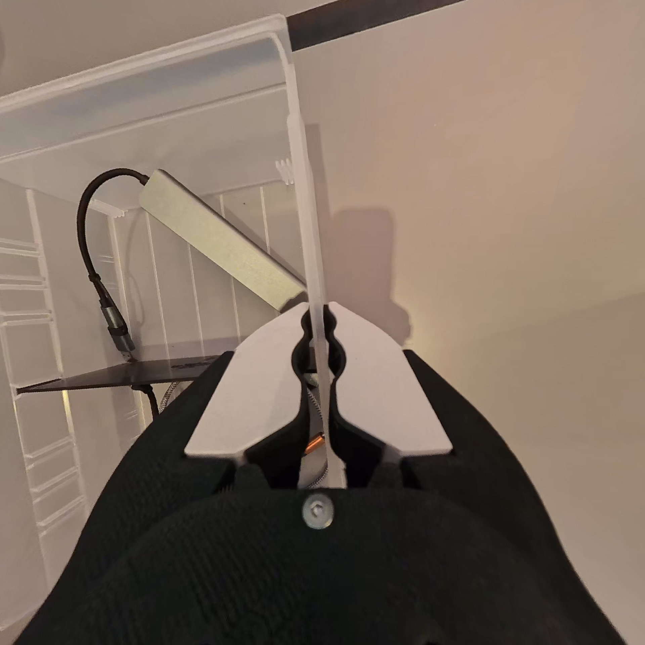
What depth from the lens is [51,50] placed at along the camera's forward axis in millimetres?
232

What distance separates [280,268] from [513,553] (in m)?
0.177

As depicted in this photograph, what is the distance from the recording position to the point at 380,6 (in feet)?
0.615

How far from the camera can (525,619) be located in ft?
0.127

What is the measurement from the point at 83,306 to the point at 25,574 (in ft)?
0.597

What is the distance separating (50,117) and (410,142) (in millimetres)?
209

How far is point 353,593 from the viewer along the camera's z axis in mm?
41

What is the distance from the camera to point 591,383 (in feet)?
0.610

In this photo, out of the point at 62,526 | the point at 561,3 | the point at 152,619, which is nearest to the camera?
the point at 152,619

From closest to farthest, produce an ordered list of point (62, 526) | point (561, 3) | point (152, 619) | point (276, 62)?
point (152, 619) < point (276, 62) < point (561, 3) < point (62, 526)

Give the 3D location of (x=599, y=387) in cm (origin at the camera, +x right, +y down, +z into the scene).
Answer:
(19.0, 4.5, 18.5)

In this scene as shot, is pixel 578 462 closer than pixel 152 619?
No

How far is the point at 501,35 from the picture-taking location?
177mm

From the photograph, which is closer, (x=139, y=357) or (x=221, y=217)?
(x=221, y=217)

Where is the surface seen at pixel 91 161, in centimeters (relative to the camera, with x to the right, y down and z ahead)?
(-14.6, -10.2, 17.1)

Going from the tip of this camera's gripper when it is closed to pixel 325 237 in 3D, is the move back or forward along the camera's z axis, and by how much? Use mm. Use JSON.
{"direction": "forward", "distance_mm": 63}

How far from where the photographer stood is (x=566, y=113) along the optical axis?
0.573ft

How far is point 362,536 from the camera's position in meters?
0.047

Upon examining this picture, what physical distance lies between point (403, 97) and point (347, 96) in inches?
1.56

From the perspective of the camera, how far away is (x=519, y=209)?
18.4 cm

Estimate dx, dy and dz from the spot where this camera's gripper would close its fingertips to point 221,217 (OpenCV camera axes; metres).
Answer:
(-0.070, -0.067, 0.045)

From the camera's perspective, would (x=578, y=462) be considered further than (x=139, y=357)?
No

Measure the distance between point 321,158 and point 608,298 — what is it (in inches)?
8.67

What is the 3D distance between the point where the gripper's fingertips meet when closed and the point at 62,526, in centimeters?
25.0

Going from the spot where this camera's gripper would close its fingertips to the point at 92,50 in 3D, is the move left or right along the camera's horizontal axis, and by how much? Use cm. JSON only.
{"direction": "left", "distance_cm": 19.1}

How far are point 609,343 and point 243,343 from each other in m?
0.237

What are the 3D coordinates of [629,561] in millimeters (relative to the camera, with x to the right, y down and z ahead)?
(217, 169, 191)
